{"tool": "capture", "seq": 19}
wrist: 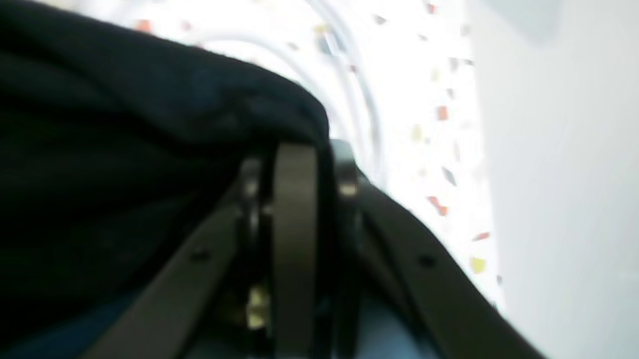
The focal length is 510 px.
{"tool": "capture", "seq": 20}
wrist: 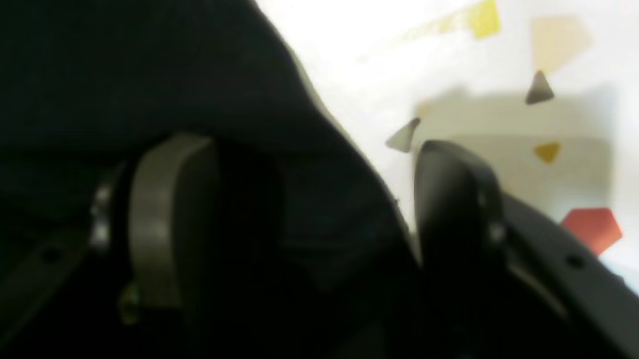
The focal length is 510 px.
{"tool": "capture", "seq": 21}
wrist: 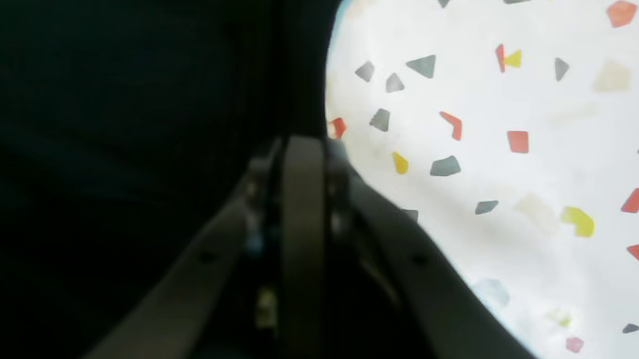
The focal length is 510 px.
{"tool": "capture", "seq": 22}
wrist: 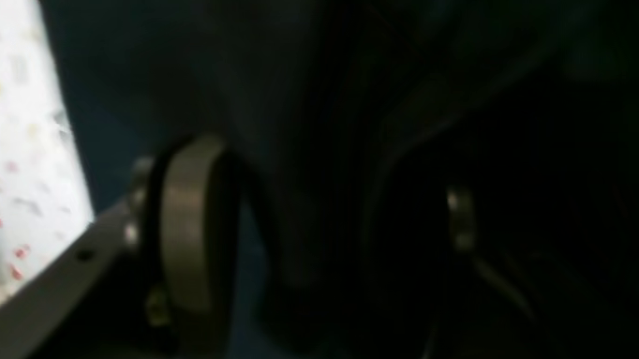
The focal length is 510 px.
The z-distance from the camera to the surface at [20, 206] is 29.9 cm.
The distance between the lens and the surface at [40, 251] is 30.2 cm.
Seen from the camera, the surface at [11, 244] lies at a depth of 31.8 cm.
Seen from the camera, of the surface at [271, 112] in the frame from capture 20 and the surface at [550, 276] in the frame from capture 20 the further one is the surface at [271, 112] in the frame from capture 20.
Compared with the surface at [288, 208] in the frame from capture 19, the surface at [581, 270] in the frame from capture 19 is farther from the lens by 31.7 cm.
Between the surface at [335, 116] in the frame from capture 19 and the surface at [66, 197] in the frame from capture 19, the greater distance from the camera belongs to the surface at [335, 116] in the frame from capture 19.
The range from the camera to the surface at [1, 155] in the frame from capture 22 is 29.1 cm.
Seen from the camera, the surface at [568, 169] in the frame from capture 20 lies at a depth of 11.0 cm.
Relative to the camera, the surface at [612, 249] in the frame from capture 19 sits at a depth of 44.8 cm.
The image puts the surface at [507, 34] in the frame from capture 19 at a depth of 37.1 cm.
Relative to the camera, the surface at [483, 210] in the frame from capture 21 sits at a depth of 18.6 cm.
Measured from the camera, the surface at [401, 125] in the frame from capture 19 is 29.8 cm away.
